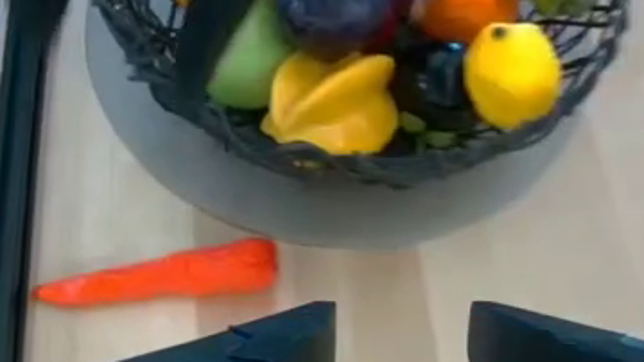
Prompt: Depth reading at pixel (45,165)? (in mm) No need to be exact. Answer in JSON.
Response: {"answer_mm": 399}

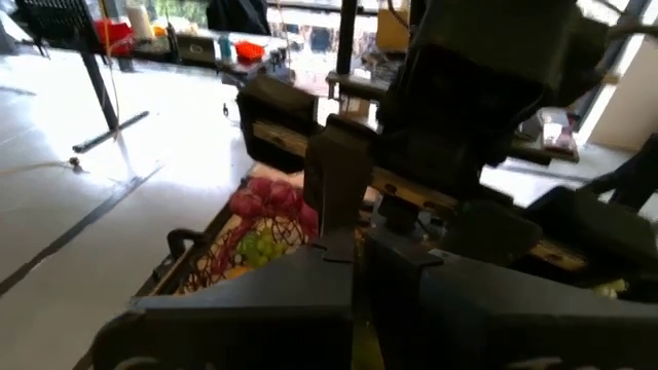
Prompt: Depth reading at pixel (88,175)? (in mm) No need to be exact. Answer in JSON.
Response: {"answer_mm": 2239}

